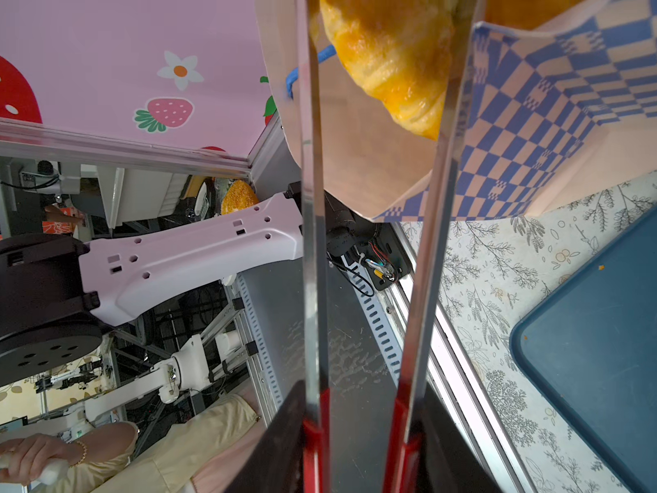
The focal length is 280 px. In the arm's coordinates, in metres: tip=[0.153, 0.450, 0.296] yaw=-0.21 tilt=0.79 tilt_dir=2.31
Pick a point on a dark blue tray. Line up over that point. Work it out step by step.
Dark blue tray: at (633, 348)
Spot straight below the gripper: (518, 284)
Gap right in the image ≈ 0.097 m
Gap up in the image ≈ -0.044 m
Image right, in the arm's axes = (cos(yaw), sin(yaw)) = (cos(-0.21), sin(-0.21)) = (0.978, -0.208)
Image up, in the arm's axes = (-sin(yaw), cos(yaw)) = (0.208, 0.978)
Move = gap right × image right + gap up × image up = 0.097 × (0.978, -0.208) + (-0.044) × (0.208, 0.978) = (0.086, -0.063) m
New position = tip + move = (0.153, 0.450) + (0.086, -0.063) = (0.239, 0.387) m
Length of the move = √(0.086² + (-0.063)²) = 0.107 m
Lined up before the move (within 0.02 m)? 0.107 ≥ 0.02, so no
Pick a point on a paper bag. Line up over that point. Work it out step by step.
Paper bag: at (605, 95)
Spot straight below the gripper: (518, 284)
Gap right in the image ≈ 0.066 m
Gap up in the image ≈ 0.125 m
Image right, in the arm's axes = (cos(yaw), sin(yaw)) = (cos(-0.21), sin(-0.21)) = (0.978, -0.208)
Image up, in the arm's axes = (-sin(yaw), cos(yaw)) = (0.208, 0.978)
Move = gap right × image right + gap up × image up = 0.066 × (0.978, -0.208) + 0.125 × (0.208, 0.978) = (0.091, 0.109) m
New position = tip + move = (0.153, 0.450) + (0.091, 0.109) = (0.244, 0.559) m
Length of the move = √(0.091² + 0.109²) = 0.142 m
Lined up before the move (within 0.02 m)? 0.142 ≥ 0.02, so no
